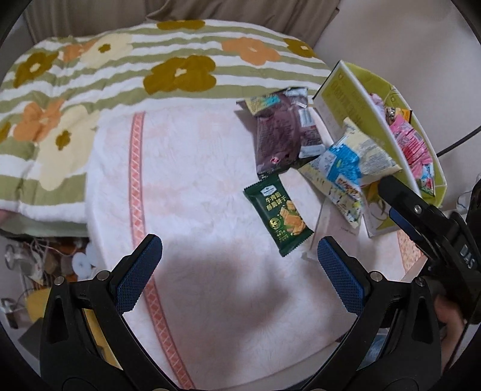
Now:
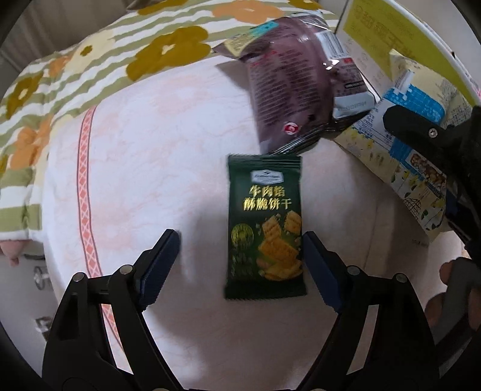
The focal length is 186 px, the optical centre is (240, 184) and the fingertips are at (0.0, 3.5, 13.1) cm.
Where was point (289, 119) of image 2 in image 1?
[274, 155]
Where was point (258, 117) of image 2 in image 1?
[259, 152]
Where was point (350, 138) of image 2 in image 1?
[307, 169]
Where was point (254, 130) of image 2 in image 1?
[254, 158]
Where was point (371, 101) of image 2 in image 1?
[322, 149]
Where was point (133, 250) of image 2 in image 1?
[179, 216]
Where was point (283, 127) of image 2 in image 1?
[271, 159]
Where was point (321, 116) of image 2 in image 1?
[292, 156]
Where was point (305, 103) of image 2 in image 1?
[284, 148]
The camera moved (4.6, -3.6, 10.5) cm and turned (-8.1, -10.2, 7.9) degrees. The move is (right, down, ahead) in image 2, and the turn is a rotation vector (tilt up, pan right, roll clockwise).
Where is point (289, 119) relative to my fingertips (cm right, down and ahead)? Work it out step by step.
Match in image 1: (274, 155)
Lens distortion: too large to triangulate
Estimated depth ≈ 12.4 cm
Right of the camera ≈ 3.4 cm
Down from the camera ≈ -4.7 cm
Offset = (right, down, depth) − fingertips = (3.4, -4.7, 12.4) − (0.0, 3.5, 13.1) = (3.4, -8.2, -0.7) cm
Between the fingers? no
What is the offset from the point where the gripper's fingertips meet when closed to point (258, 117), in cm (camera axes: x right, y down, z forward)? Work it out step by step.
Match in image 1: (259, 152)
Lens distortion: too large to triangulate
Estimated depth ≈ 12.7 cm
Right of the camera ≈ 1.3 cm
Down from the camera ≈ -4.8 cm
Offset = (right, down, depth) − fingertips = (1.3, -4.8, 12.7) − (0.0, 3.5, 13.1) = (1.3, -8.3, -0.4) cm
Between the fingers? no
